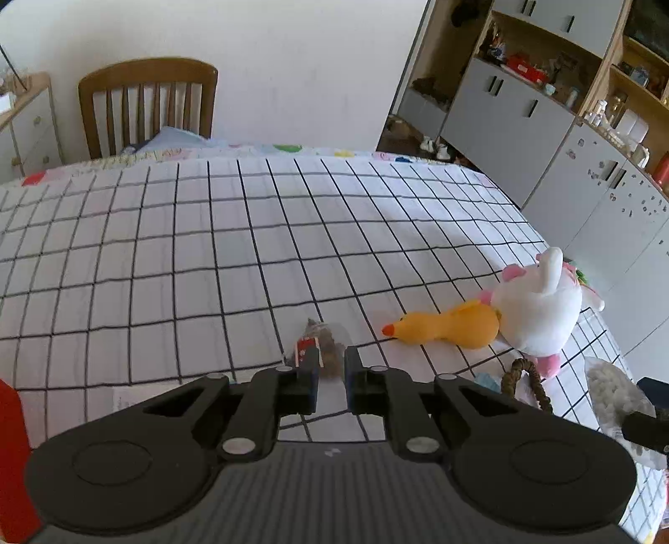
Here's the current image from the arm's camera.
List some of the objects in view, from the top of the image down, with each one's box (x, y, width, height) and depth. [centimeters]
1. red object: [507, 55, 42, 31]; 152.6 cm
2. wooden chair: [78, 57, 140, 102]; 61.5 cm
3. white cabinet: [441, 59, 133, 147]; 173.1 cm
4. white cabinet: [398, 89, 49, 50]; 245.0 cm
5. white cabinet: [523, 123, 103, 125]; 131.9 cm
6. white plush toy: [480, 248, 124, 130]; 22.7 cm
7. yellow rubber duck toy: [382, 300, 117, 49]; 24.4 cm
8. brown braided rope: [501, 358, 52, 56]; 22.9 cm

